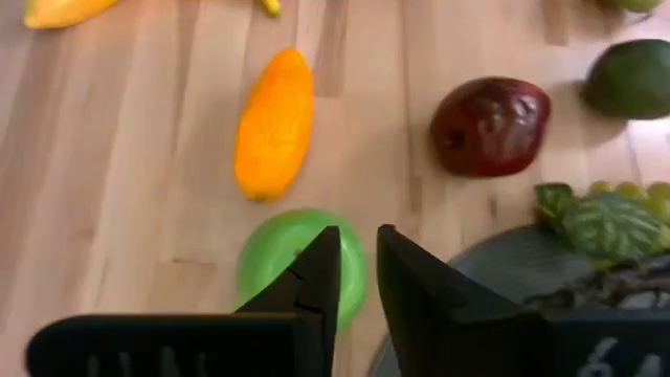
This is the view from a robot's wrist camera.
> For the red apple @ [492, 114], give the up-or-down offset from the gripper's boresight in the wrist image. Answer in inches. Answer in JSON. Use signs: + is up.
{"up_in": 0.8}
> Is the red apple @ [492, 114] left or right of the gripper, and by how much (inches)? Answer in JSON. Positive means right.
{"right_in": 3.7}
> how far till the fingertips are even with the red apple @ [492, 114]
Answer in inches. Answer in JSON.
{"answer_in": 5.1}
